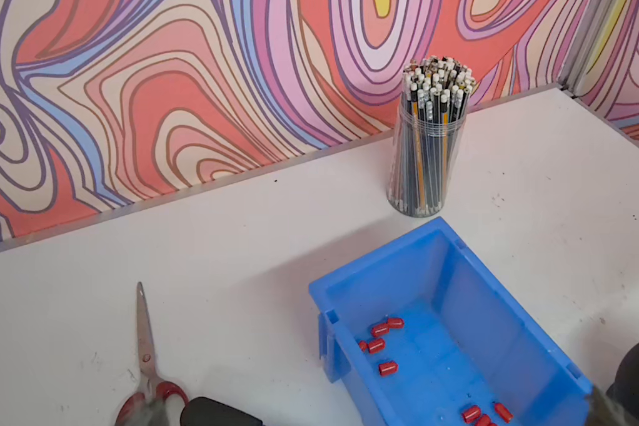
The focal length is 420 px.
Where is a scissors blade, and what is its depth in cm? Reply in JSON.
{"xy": [145, 348], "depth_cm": 42.9}
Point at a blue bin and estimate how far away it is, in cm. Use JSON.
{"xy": [471, 350], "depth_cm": 44.8}
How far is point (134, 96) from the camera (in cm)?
50.4
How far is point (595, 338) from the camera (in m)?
0.47
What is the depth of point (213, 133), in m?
0.58
